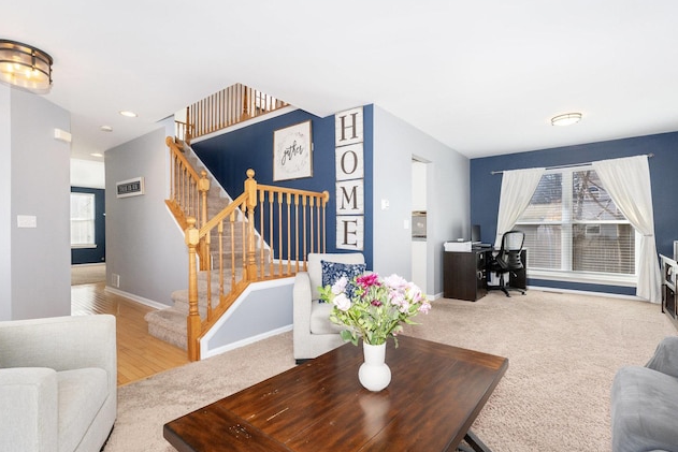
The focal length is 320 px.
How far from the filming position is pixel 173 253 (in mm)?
4207

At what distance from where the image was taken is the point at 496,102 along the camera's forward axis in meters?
3.51

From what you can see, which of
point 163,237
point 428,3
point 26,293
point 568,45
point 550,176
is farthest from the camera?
point 550,176

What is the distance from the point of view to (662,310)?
13.6 feet

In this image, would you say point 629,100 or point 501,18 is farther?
point 629,100

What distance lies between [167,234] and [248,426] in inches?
150

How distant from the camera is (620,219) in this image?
494 centimetres

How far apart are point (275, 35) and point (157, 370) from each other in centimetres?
266

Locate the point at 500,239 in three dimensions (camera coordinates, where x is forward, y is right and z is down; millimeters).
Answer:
(5738, 2880, 249)

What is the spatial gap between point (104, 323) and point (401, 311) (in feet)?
4.90

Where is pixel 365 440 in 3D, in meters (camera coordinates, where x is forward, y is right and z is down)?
(1.04, 0.09, 0.70)

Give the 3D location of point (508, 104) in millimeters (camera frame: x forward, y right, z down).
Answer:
(3566, 1886, -1350)

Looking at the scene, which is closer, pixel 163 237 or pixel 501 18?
pixel 501 18

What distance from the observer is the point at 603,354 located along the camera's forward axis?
9.11 feet

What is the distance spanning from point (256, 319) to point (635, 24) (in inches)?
146

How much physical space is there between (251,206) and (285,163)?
153cm

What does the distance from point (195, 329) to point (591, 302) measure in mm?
5284

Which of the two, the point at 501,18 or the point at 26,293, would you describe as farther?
the point at 26,293

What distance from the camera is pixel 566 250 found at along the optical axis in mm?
5380

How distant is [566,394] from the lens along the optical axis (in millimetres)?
2116

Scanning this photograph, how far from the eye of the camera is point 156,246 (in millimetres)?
4463

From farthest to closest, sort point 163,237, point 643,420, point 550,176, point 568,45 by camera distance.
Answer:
point 550,176, point 163,237, point 568,45, point 643,420

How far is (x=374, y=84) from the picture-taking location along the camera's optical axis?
3.04 metres
